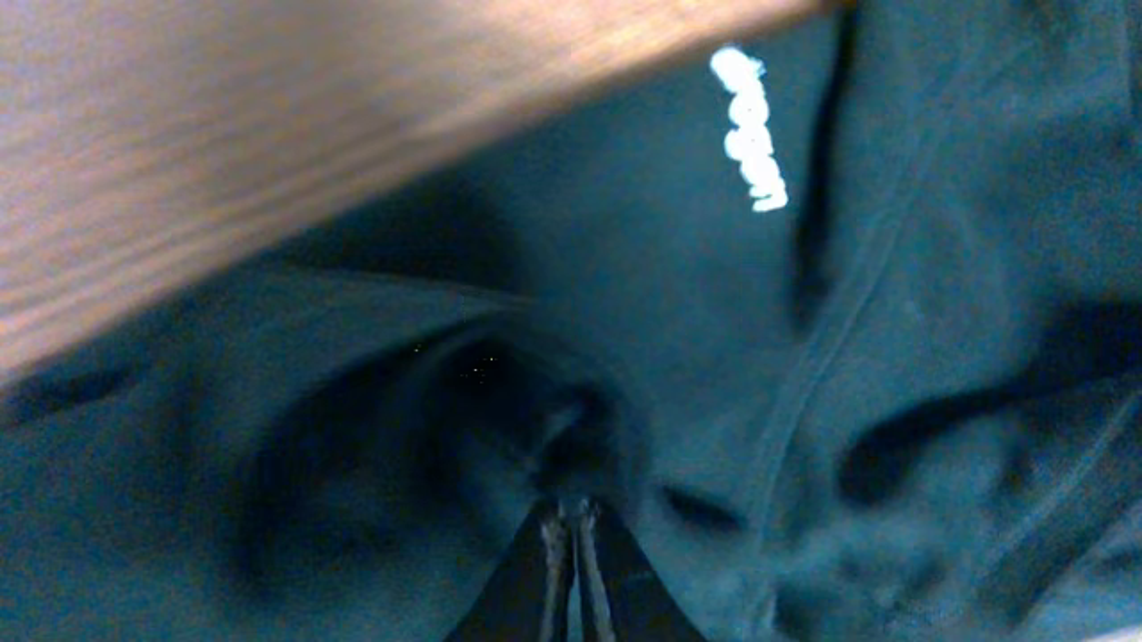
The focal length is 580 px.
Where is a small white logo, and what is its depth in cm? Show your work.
Location: (739, 70)
Opposite edges: (733, 47), (763, 212)
Size in pixels = √((763 − 733)² + (212 − 47)²) = 168 px
Physical size ≈ 5.0 cm
Depth = focal length × physical size ÷ size in pixels = 580 × 5.0 ÷ 168 = 17.3 cm
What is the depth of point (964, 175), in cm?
17.3
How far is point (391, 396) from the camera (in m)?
0.152
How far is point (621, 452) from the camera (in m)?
0.159
